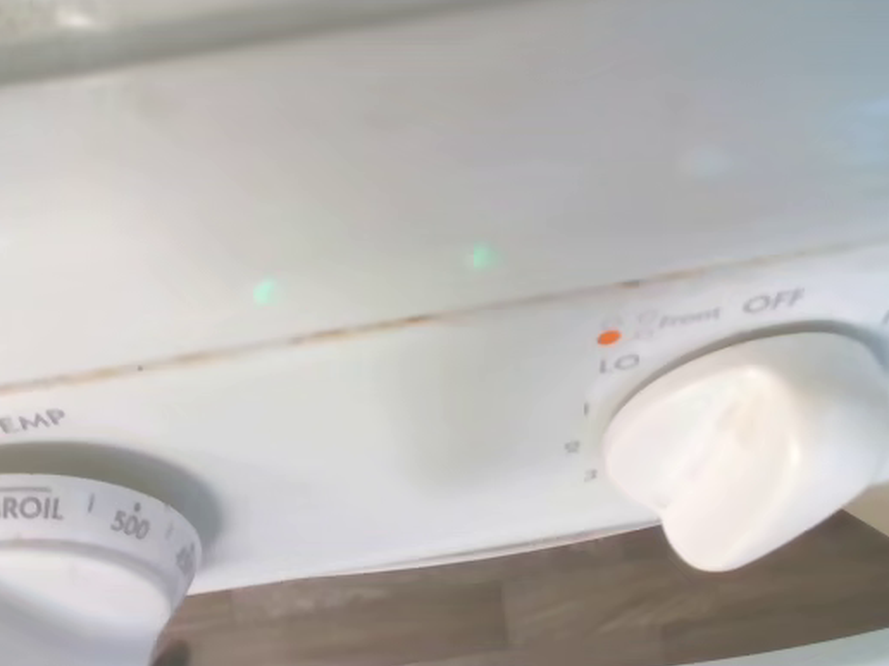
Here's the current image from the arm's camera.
**Question:** Before I do anything, I need to know how wide the burner knob at (752, 444) is.
a) 1.0 inches
b) 2.7 inches
c) 1.9 inches
d) 1.4 inches
**Answer:** c

**Question:** Quick one: depth of the oven temperature knob at (21, 608)?
a) 6.5 inches
b) 23.8 inches
c) 12.5 inches
**Answer:** a

